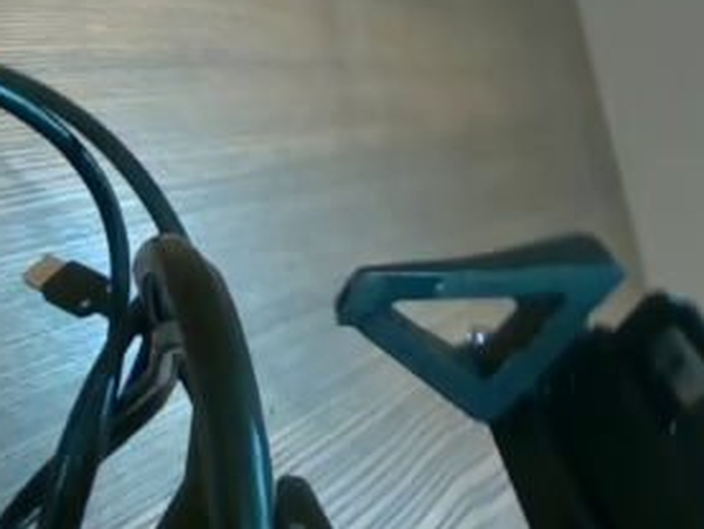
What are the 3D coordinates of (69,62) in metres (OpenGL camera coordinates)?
(-0.115, 0.082, -0.322)

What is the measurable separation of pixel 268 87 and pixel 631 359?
0.854 ft

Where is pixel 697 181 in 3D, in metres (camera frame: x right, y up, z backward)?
(0.381, 0.094, -0.966)

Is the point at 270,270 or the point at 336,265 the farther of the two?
the point at 336,265

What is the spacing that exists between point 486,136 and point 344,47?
20.6 centimetres

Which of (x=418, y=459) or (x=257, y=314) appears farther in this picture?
(x=418, y=459)

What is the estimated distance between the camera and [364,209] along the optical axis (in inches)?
19.65

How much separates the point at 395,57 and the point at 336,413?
0.840ft

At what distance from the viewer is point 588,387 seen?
0.802 feet

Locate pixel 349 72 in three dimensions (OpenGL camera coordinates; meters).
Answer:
(-0.003, 0.119, -0.511)

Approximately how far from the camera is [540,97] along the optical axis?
0.804 meters

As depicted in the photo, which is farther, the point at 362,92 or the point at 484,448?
the point at 484,448

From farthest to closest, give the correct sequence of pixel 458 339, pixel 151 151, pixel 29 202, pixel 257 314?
pixel 458 339 → pixel 257 314 → pixel 151 151 → pixel 29 202

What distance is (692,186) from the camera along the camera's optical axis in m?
0.968

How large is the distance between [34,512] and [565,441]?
0.174 meters

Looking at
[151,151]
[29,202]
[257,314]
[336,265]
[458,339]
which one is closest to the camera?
[29,202]

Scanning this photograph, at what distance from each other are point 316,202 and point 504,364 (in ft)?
0.750

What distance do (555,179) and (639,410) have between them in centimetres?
59.5

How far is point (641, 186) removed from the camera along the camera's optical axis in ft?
3.262

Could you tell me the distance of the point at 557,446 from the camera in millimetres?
240

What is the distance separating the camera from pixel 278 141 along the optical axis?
17.16 inches

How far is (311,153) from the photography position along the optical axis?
1.510 feet

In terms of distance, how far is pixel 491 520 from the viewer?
0.576 metres
